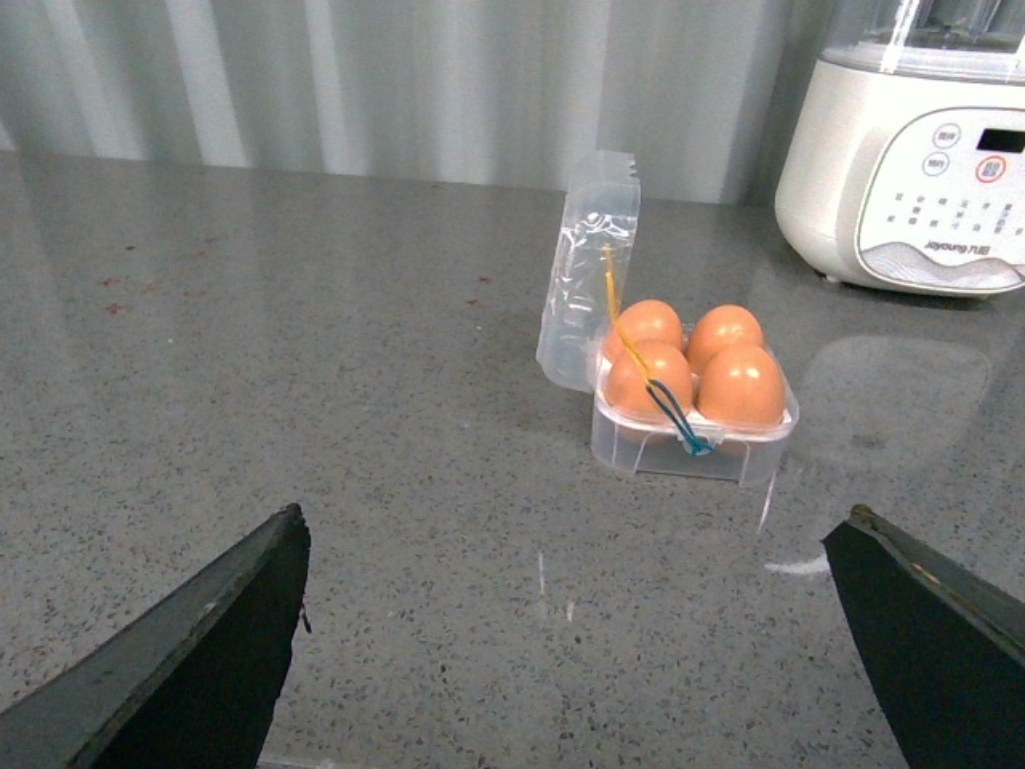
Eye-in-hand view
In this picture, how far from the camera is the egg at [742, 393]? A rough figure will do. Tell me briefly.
The distance between the lens and the egg at [742, 393] is 30 centimetres.
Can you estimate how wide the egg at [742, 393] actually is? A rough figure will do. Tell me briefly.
In reality, the egg at [742, 393] is 4 centimetres wide.
